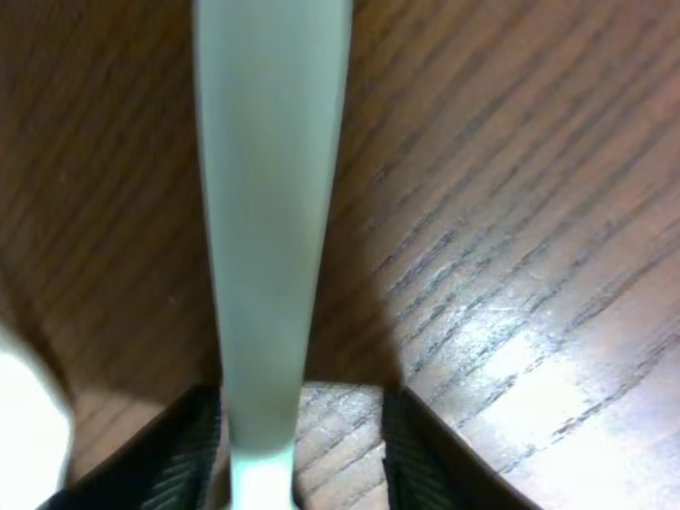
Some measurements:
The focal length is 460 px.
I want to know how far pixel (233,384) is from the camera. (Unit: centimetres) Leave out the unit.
9.2

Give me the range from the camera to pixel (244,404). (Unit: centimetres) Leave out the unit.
9.4

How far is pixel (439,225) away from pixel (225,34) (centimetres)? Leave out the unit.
4.8

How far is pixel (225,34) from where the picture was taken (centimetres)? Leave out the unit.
6.9

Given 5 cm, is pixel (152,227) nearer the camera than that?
no

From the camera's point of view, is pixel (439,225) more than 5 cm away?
yes

